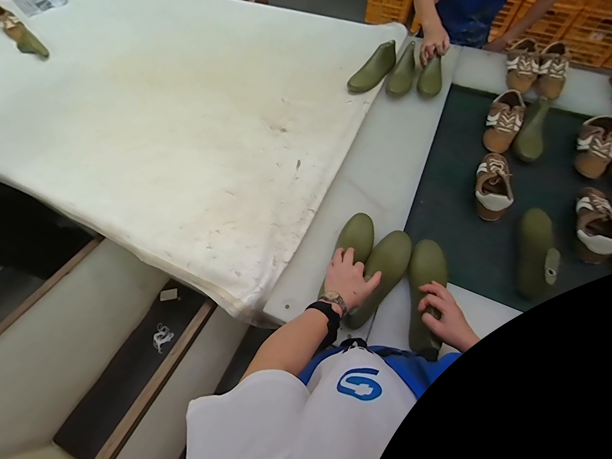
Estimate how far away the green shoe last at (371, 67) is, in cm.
99.6
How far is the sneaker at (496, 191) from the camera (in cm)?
80.6
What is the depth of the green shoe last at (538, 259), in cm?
69.5
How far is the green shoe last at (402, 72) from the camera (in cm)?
97.7
